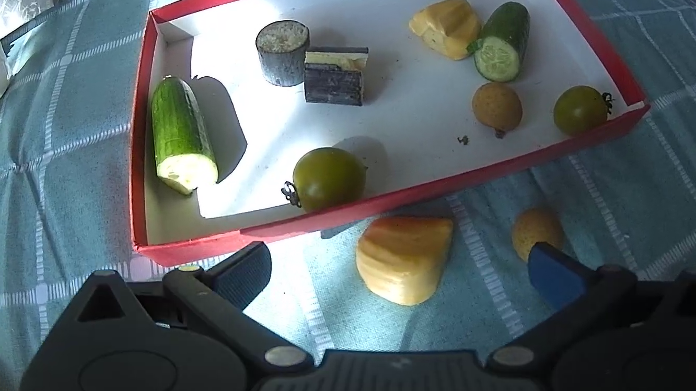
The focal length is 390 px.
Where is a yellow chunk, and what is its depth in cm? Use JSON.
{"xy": [402, 253], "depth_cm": 16.9}
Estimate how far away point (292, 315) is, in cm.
17.2
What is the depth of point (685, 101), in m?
0.279
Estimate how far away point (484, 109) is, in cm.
22.4
